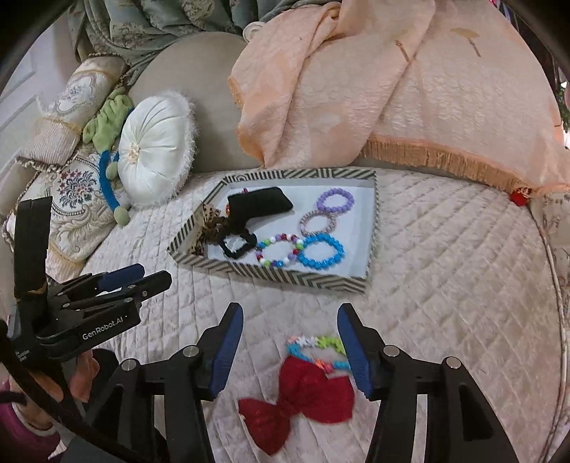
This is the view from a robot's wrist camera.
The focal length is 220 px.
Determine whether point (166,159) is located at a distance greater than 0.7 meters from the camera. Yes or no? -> No.
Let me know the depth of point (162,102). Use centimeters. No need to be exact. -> 45 centimeters.
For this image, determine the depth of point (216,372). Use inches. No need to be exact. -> 3 inches.
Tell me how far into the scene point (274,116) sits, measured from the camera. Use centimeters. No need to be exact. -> 41 centimeters.
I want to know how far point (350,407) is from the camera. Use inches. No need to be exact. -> 6 inches.
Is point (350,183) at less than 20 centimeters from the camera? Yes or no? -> No.
